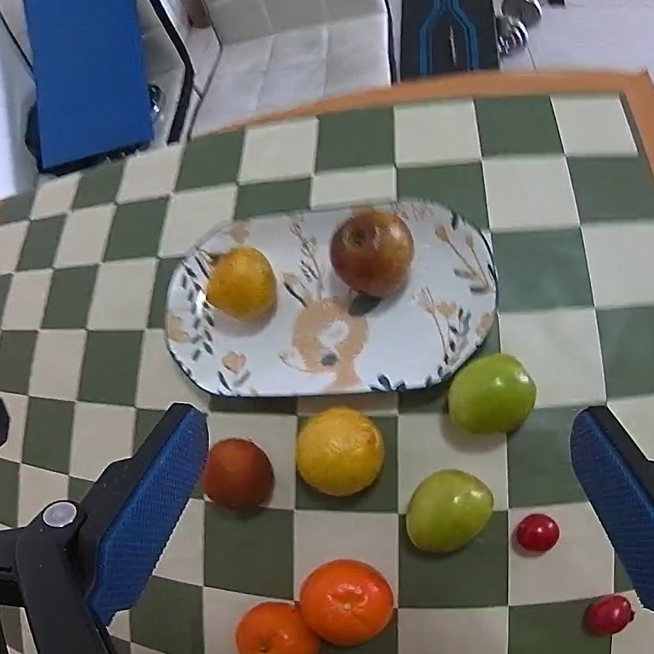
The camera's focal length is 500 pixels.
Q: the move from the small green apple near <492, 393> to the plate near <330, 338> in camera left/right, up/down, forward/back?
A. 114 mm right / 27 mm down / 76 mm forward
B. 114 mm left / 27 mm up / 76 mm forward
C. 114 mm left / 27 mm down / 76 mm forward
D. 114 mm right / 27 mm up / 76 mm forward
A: B
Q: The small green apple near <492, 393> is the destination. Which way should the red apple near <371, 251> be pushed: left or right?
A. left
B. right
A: B
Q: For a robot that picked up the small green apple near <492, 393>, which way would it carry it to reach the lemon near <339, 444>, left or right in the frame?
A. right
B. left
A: B
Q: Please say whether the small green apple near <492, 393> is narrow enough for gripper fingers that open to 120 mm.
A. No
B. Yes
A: B
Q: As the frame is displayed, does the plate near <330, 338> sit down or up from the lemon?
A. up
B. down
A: A
